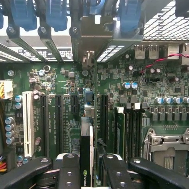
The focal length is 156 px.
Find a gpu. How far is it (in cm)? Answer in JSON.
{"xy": [87, 153], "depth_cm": 12.4}
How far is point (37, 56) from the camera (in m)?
0.175
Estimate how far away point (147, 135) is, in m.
0.216
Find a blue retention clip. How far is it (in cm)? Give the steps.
Location: (21, 14)
Opposite edges: (12, 16), (35, 12)
Size in the image = √((35 - 12)² + (16 - 12)²) = 23 px
Physical size ≈ 1.3 cm
Depth = focal length · physical size / size in the image = 156 · 1.3 / 23 = 8.8 cm
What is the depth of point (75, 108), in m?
0.210
